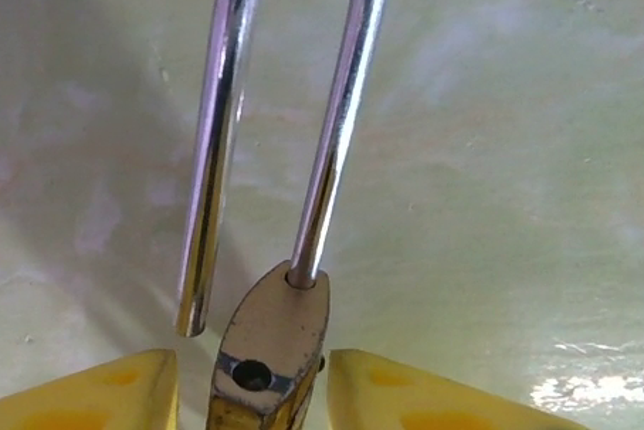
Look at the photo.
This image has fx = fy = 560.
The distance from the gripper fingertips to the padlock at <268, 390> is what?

27 millimetres

